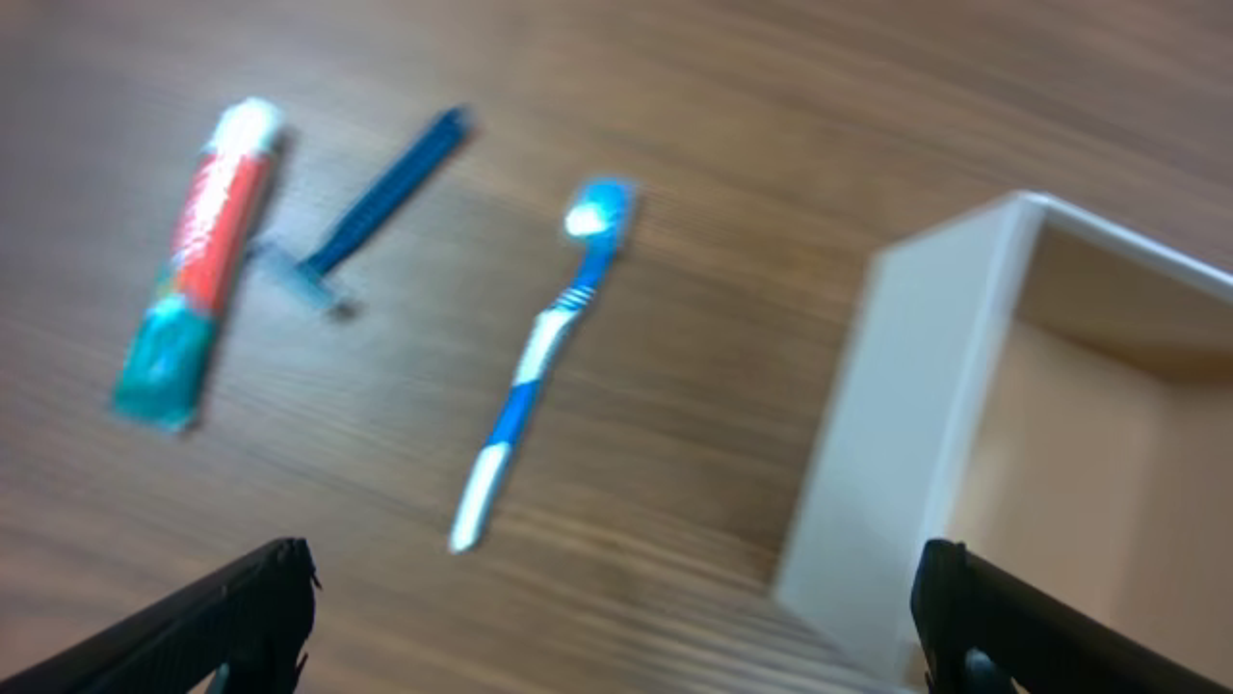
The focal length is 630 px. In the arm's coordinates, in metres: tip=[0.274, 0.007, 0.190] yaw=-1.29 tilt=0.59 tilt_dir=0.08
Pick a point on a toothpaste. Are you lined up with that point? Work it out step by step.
Toothpaste: pixel (157, 396)
Spot straight below the gripper: (557, 471)
Gap right in the picture ≈ -0.173 m
Gap up in the picture ≈ 0.032 m
Picture right, in the arm's axes = (cos(yaw), sin(yaw)) = (cos(-1.29), sin(-1.29)) = (0.277, -0.961)
Picture up, in the arm's axes = (-sin(yaw), cos(yaw)) = (0.961, 0.277)
Move = gap right × picture right + gap up × picture up = -0.173 × (0.277, -0.961) + 0.032 × (0.961, 0.277) = (-0.017, 0.175) m
Target = tip + move = (0.274, 0.007) + (-0.017, 0.175) = (0.257, 0.182) m
Length of the move = √((-0.017)² + 0.175²) = 0.176 m
Lined up (within 0.02 m)? 0.176 ≥ 0.02, so no
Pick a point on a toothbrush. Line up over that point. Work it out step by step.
Toothbrush: pixel (602, 209)
Spot straight below the gripper: (557, 471)
Gap right in the picture ≈ 0.018 m
Gap up in the picture ≈ 0.124 m
Picture right, in the arm's axes = (cos(yaw), sin(yaw)) = (cos(-1.29), sin(-1.29)) = (0.277, -0.961)
Picture up, in the arm's axes = (-sin(yaw), cos(yaw)) = (0.961, 0.277)
Move = gap right × picture right + gap up × picture up = 0.018 × (0.277, -0.961) + 0.124 × (0.961, 0.277) = (0.124, 0.017) m
Target = tip + move = (0.274, 0.007) + (0.124, 0.017) = (0.398, 0.024) m
Length of the move = √(0.124² + 0.017²) = 0.125 m
Lined up already (within 0.02 m)? 0.125 ≥ 0.02, so no
